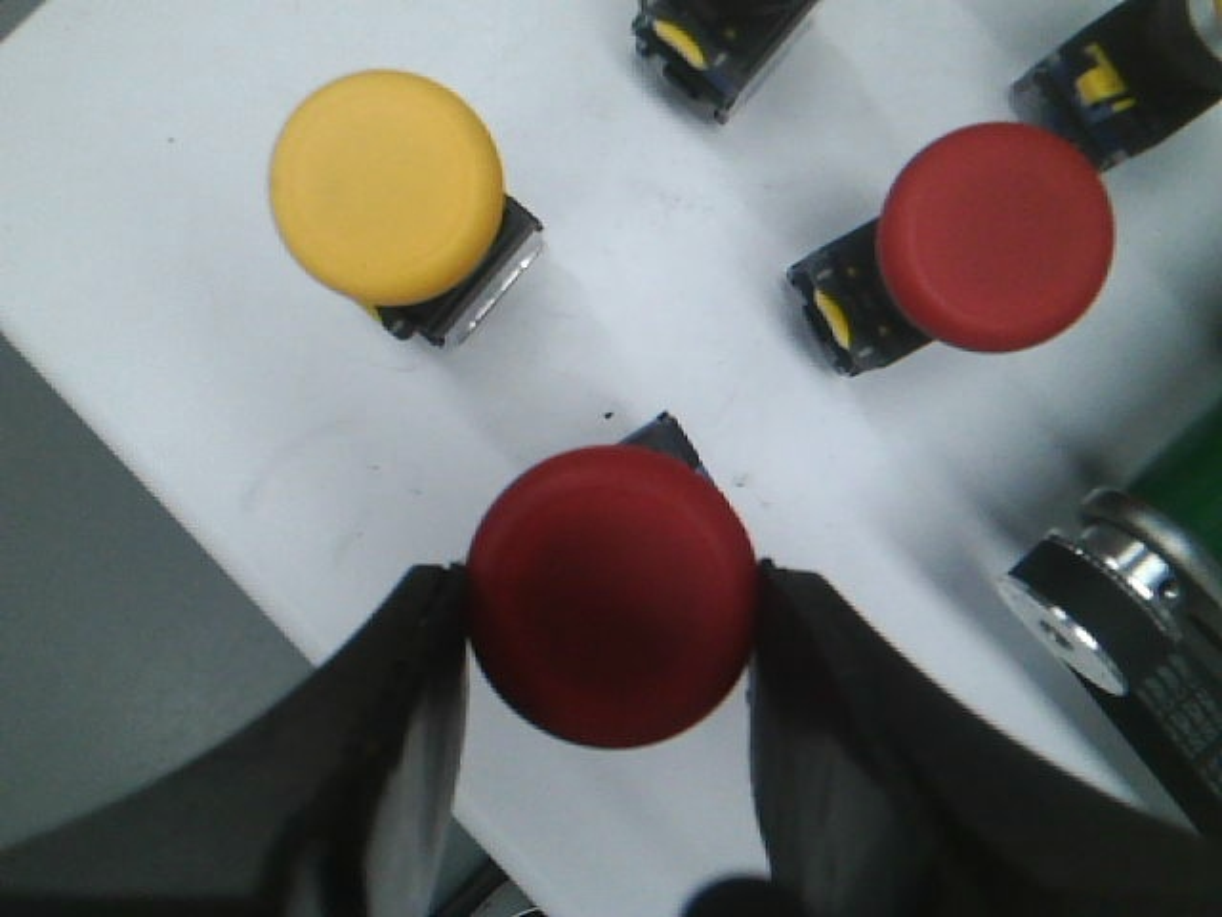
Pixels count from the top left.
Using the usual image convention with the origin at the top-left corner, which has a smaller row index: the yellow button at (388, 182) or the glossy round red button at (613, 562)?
the yellow button
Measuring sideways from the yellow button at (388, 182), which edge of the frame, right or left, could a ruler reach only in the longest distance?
right
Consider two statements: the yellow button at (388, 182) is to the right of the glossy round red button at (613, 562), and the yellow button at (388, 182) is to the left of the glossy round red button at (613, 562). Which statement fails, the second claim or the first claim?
the first claim
